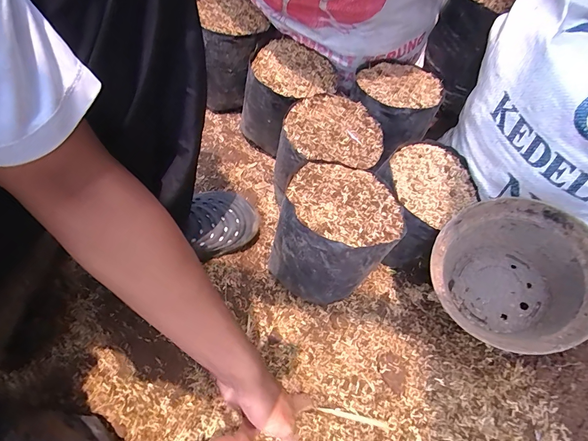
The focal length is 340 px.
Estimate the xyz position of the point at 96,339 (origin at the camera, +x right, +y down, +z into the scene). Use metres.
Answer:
(-0.292, 0.176, 0.510)

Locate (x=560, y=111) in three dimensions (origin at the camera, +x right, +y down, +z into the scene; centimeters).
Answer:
(32.0, -13.0, 40.5)

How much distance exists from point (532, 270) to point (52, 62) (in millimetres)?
627

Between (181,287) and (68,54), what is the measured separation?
198 millimetres

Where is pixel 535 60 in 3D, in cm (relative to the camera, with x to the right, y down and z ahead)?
(31.0, -20.6, 43.4)

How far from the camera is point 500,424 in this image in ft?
1.352

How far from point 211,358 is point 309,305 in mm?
212

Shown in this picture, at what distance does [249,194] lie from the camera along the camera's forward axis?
64.7cm

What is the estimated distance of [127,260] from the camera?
300mm

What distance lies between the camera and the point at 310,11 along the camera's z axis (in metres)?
0.544

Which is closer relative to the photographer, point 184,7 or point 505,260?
point 184,7

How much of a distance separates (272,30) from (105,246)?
0.530 meters

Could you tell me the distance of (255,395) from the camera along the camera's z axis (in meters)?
0.359

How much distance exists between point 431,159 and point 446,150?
4.1 cm

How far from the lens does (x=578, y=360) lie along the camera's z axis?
0.445 meters

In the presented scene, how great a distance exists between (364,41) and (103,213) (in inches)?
20.96

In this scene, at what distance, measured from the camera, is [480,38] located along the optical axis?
61.1 cm

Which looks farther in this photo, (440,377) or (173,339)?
(440,377)

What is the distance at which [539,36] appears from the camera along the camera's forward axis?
1.427 ft

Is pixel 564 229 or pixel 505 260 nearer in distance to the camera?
pixel 564 229

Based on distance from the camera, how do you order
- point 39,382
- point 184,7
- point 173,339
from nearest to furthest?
point 184,7 < point 173,339 < point 39,382

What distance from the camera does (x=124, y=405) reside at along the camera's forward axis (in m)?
0.468

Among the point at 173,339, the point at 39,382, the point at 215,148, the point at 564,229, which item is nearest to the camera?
the point at 173,339
